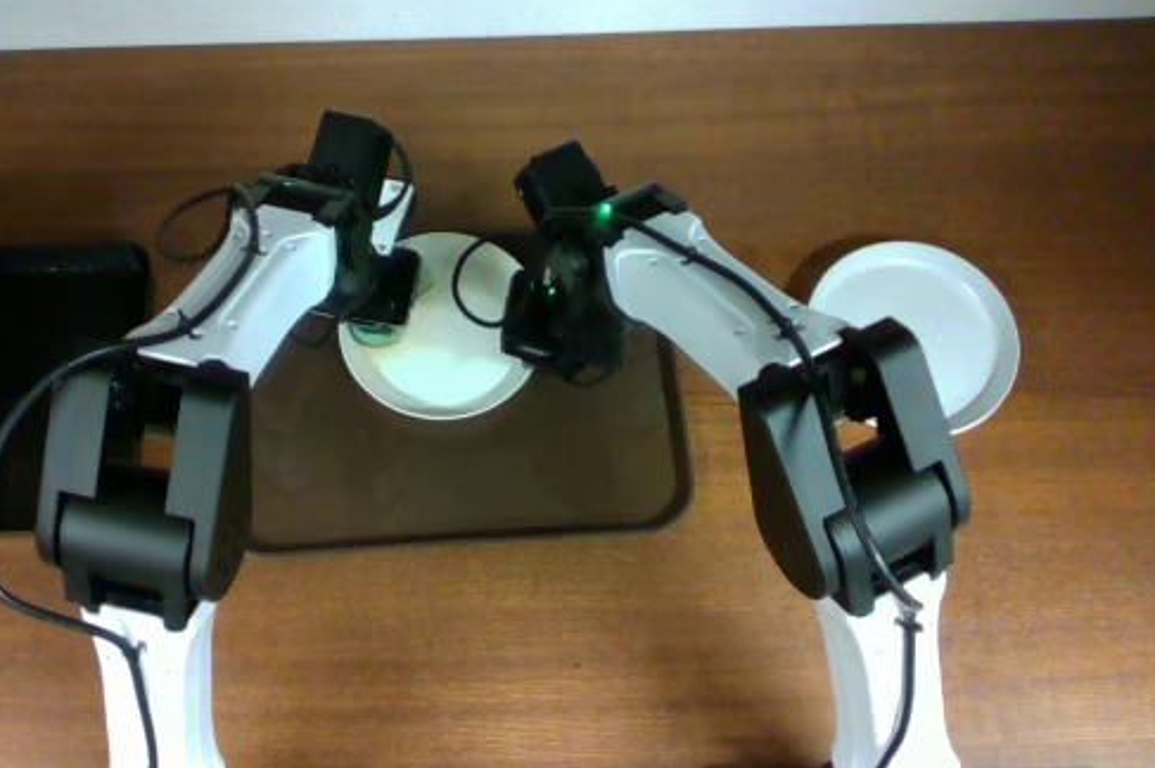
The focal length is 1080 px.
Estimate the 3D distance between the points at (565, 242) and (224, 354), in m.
0.27
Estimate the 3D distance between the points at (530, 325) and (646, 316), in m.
0.19
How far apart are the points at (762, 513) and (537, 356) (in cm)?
32.1
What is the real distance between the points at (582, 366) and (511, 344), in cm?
6.5
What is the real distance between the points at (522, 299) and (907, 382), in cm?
38.6
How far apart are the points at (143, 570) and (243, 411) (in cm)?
9.5
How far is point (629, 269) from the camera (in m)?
0.68
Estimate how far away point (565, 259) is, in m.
0.72
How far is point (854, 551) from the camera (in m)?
0.55
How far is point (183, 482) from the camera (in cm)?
52.7
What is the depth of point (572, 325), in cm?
83.3
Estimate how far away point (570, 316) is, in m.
0.82
